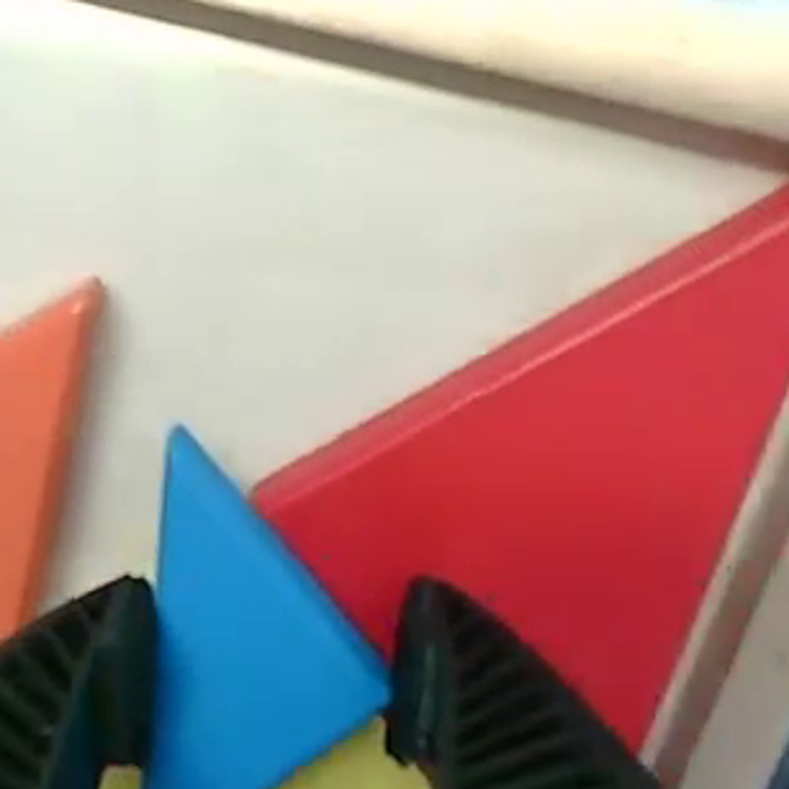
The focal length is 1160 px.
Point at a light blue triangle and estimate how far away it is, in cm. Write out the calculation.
Location: (268, 677)
Endpoints: (158, 652), (384, 669)
Span in pixels = √((384 − 158)² + (669 − 652)²) = 227 px
Real span ≈ 2.3 cm
Distance = focal length × real span ÷ span in pixels = 1160 × 2.3 ÷ 227 = 11.8 cm
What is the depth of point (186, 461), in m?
0.12
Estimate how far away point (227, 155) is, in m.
0.12
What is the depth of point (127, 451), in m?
0.13
